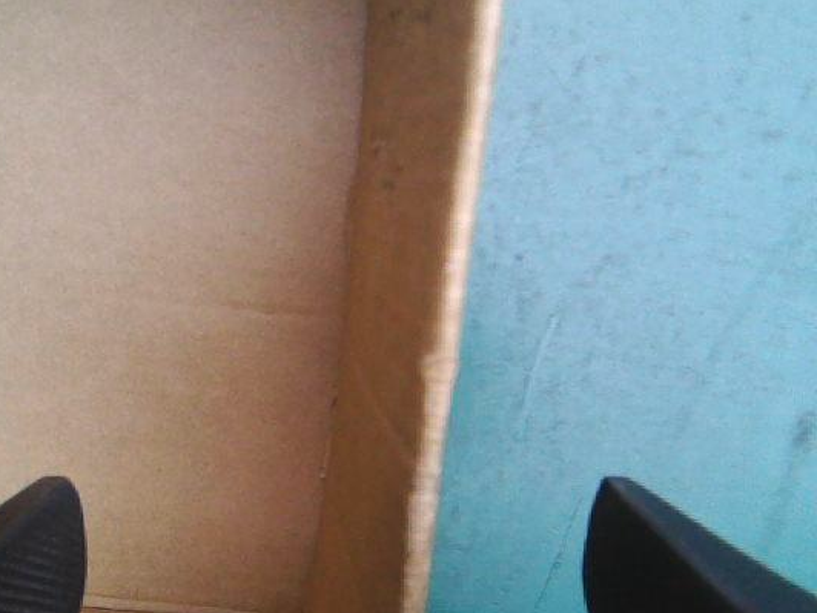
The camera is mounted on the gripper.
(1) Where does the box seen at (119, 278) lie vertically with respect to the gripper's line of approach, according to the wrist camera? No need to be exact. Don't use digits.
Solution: Up: eighteen millimetres.
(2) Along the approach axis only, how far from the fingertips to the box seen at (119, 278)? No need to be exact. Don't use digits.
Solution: Eighty-one millimetres.
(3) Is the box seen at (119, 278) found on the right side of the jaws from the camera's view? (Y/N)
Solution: N.
